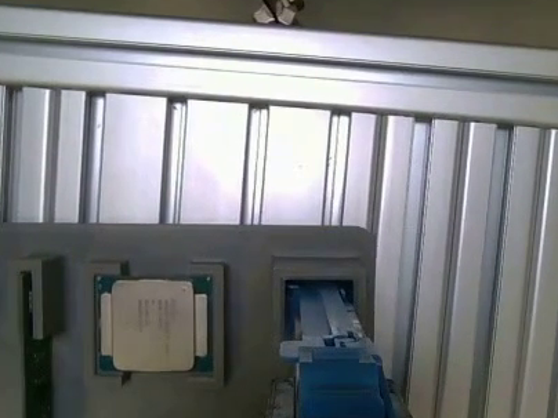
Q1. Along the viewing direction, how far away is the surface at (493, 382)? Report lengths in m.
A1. 0.262 m.

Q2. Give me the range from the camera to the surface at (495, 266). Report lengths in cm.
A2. 26.3 cm or so.

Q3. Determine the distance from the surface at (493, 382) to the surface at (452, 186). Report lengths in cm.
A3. That's roughly 9.9 cm.

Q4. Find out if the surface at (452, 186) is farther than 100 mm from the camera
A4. yes

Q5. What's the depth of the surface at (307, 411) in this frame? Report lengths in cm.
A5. Approximately 11.4 cm.

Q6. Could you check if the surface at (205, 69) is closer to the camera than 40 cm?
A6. yes

